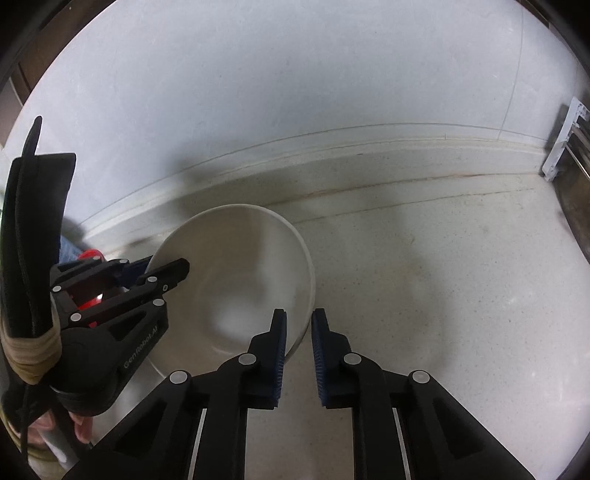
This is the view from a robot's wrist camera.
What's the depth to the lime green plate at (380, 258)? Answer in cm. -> no lime green plate in this image
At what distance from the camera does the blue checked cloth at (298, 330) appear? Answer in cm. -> not in view
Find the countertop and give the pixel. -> (443, 295)
